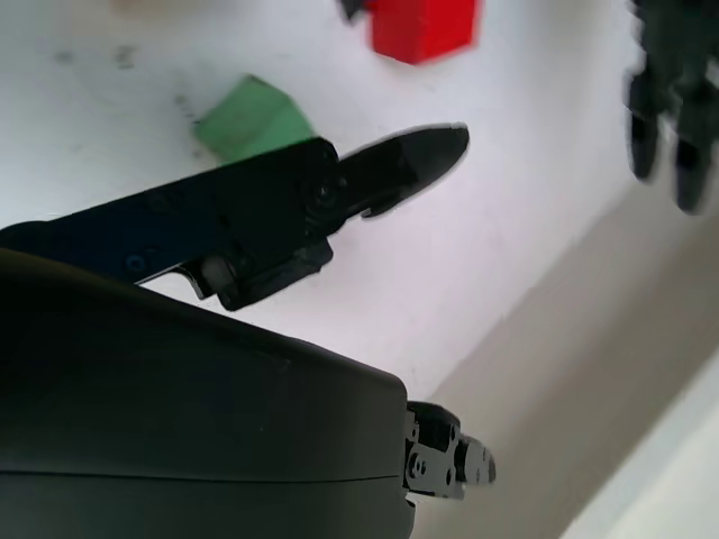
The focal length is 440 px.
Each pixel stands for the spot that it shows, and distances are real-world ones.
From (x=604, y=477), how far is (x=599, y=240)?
1.207 ft

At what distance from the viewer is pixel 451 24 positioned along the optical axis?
0.25 meters

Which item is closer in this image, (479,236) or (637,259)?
(479,236)

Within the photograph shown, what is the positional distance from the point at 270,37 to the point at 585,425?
677 mm

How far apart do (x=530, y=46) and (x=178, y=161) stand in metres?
0.32

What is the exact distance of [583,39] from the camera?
440mm

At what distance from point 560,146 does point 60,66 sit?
50.7 cm

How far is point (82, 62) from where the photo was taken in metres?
0.19

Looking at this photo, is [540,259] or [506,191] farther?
[540,259]

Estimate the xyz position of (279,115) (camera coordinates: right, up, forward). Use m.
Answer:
(-0.043, 0.074, 0.211)

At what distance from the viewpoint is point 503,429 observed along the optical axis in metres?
0.67

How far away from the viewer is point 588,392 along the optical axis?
67.7 centimetres

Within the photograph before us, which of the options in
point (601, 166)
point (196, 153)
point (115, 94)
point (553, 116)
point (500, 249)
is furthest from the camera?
point (601, 166)

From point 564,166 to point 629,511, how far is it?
1.639ft

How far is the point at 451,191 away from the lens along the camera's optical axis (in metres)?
0.43

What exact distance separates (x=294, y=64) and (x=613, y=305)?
0.66 m

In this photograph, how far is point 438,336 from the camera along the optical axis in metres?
0.60

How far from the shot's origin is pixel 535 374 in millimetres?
690

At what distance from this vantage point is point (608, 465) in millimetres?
648

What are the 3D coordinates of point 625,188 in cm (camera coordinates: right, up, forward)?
(43.9, 14.2, 75.1)

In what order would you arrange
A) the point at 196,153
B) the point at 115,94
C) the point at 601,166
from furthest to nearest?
the point at 601,166 > the point at 196,153 > the point at 115,94

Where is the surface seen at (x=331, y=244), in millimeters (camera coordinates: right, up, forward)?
(-30, 21, 358)

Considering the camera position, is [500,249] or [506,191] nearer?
[506,191]
